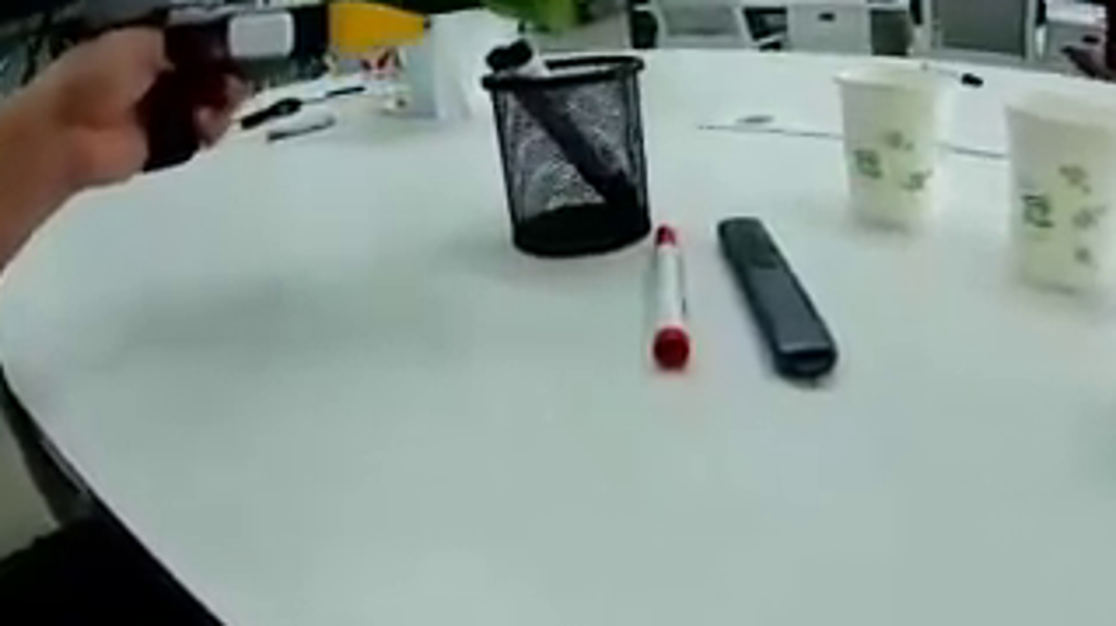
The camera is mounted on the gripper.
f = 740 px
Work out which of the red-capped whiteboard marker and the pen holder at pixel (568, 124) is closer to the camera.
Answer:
the red-capped whiteboard marker
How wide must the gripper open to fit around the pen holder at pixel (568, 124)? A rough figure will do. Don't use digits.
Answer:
seven centimetres
